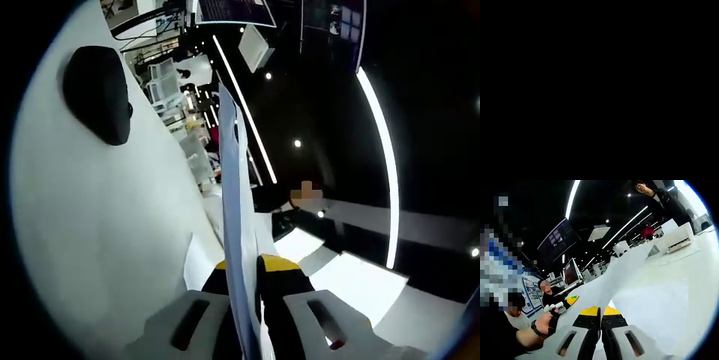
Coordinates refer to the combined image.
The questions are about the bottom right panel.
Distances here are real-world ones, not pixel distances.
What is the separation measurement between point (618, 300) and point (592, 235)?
11.398ft

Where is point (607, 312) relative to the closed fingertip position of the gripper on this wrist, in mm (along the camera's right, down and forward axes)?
(-2, -4, -40)

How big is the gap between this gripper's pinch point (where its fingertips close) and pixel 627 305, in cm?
12.2

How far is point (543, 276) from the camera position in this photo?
407.7 centimetres

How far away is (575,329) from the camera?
2.16 inches

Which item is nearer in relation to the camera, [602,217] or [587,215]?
[587,215]

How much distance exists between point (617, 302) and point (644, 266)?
47.6 centimetres

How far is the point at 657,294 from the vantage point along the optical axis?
166 millimetres

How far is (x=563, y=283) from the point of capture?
4.195 m

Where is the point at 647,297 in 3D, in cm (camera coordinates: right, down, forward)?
(13.6, 7.7, 18.7)

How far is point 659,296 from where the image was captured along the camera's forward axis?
15.3cm

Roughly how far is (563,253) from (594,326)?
0.898m

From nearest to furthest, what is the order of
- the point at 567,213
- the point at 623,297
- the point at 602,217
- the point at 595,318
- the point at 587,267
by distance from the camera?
the point at 595,318 → the point at 623,297 → the point at 567,213 → the point at 602,217 → the point at 587,267

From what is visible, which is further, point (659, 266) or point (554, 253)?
point (554, 253)

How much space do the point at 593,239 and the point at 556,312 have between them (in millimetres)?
3860

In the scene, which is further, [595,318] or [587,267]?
[587,267]

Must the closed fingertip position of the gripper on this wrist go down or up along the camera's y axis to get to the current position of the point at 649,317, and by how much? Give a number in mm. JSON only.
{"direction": "down", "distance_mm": 37}

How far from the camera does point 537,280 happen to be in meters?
3.232

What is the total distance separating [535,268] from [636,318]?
15.675 feet

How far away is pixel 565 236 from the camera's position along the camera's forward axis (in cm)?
73.9

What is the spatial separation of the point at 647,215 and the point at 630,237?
2630mm

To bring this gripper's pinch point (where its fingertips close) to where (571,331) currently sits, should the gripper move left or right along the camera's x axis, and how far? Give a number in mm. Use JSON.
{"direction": "left", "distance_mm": 36}

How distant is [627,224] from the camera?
365.0 centimetres

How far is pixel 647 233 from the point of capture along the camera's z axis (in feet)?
7.216

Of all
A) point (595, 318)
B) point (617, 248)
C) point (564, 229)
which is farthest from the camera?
point (617, 248)

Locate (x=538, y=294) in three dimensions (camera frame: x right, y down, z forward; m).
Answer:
(-2.661, 1.005, 2.507)

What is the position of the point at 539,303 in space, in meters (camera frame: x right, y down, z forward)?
(-2.351, 1.261, 2.206)
